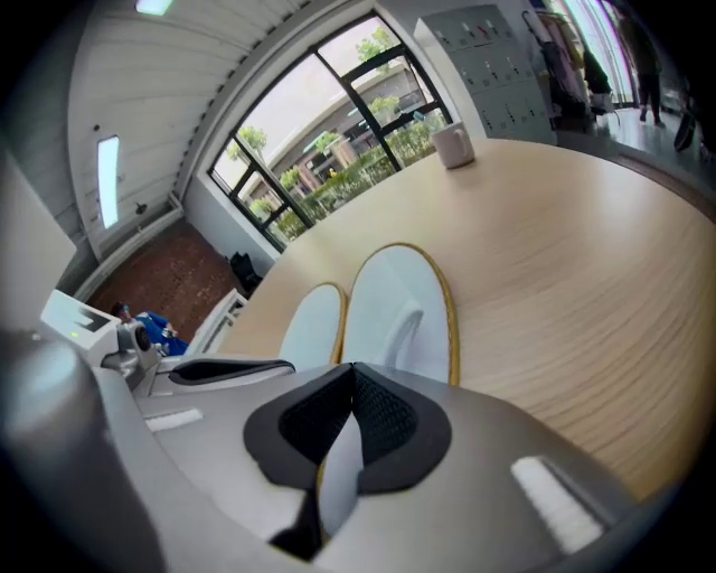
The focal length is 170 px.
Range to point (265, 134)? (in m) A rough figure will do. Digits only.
1.80
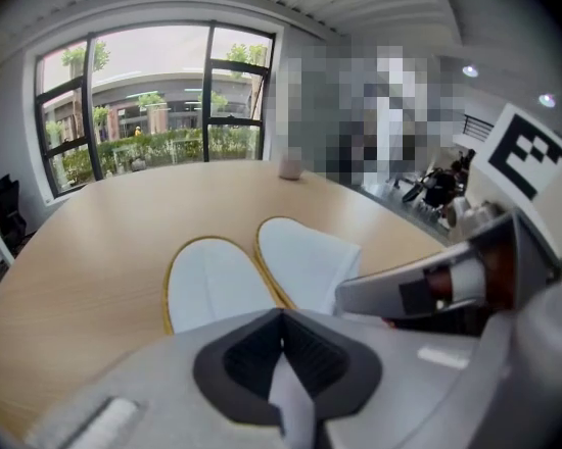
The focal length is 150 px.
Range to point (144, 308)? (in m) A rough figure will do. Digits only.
0.11
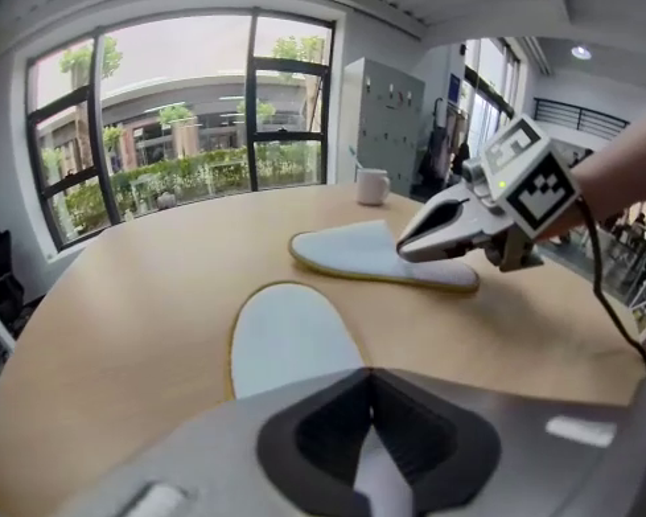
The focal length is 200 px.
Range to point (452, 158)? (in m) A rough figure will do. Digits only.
2.53
